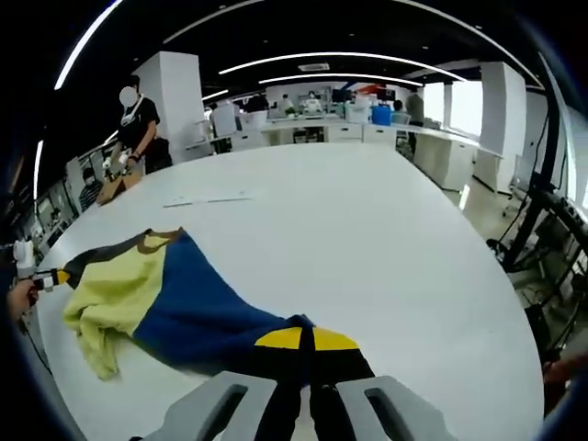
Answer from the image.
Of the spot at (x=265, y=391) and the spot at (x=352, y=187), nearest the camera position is the spot at (x=265, y=391).
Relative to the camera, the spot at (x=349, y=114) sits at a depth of 180.7 cm.
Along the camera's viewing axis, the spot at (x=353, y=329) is 16.6 cm out.
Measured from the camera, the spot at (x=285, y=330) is 9.9 cm away.
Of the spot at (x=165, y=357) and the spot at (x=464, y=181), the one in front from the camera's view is the spot at (x=165, y=357).
